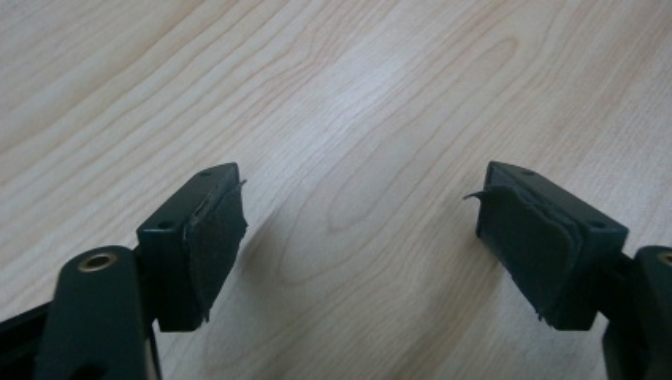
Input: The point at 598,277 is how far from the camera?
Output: Roughly 6.3 cm from the viewpoint.
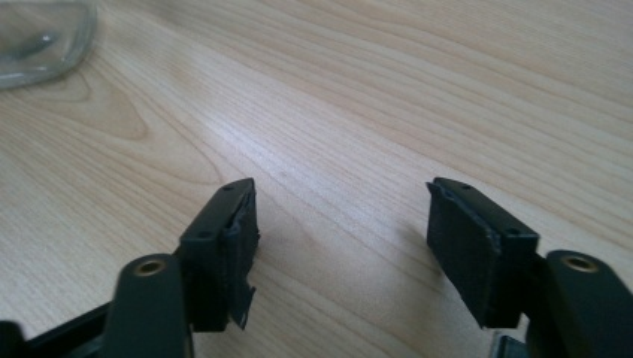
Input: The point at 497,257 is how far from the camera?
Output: Roughly 6.5 cm from the viewpoint.
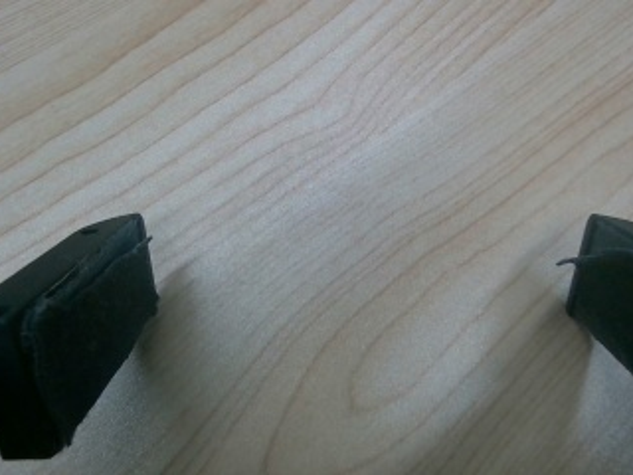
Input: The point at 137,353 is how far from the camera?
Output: Roughly 9.4 cm from the viewpoint.
